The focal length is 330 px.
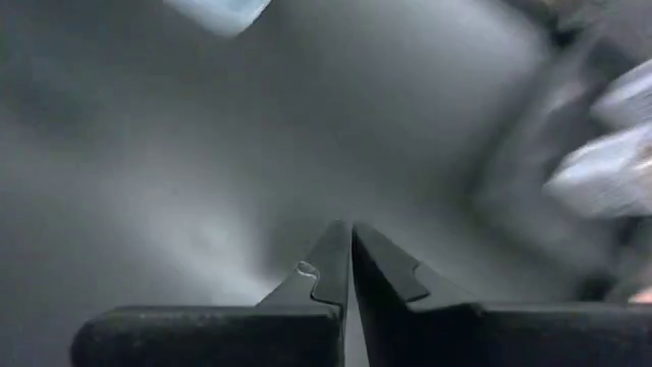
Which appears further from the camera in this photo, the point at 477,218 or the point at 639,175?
the point at 477,218

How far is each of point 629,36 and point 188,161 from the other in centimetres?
35.7

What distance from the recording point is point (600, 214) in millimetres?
230

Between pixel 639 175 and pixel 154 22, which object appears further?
pixel 154 22

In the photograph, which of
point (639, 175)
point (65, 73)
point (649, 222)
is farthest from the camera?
point (65, 73)

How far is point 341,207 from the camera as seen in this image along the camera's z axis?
0.900 feet

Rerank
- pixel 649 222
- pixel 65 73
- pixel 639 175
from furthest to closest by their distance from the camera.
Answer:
pixel 65 73 > pixel 649 222 > pixel 639 175

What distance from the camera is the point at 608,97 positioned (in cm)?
28.0

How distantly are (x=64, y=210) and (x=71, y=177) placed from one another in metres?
0.027

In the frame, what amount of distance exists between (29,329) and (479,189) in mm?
366

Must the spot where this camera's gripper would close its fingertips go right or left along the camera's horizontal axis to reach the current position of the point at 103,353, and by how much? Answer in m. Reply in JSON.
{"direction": "left", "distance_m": 0.034}

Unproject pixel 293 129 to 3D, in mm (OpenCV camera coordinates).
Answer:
(-26, -44, 283)

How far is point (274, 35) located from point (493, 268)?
27.5cm

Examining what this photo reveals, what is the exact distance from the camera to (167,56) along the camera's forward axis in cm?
28.8

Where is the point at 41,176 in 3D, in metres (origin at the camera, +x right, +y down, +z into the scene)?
(-0.229, -0.004, 0.266)

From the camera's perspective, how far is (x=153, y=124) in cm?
27.7

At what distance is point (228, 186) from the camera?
0.272 m

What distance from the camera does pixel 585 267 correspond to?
23.2 cm

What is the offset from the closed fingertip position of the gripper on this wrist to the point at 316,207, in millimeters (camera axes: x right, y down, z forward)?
(-17, 2, 164)

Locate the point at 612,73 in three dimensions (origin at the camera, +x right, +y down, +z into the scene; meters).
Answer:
(0.252, -0.094, 0.286)

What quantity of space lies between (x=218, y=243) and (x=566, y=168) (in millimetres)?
269

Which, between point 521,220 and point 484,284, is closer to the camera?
point 521,220

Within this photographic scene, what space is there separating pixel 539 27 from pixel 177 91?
33.2cm

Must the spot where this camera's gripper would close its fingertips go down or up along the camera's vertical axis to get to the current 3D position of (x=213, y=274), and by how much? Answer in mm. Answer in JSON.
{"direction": "down", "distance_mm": 54}

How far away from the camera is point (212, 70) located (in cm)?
28.8

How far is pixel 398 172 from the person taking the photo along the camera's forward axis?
281 millimetres

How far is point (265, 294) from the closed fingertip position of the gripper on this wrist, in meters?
0.176
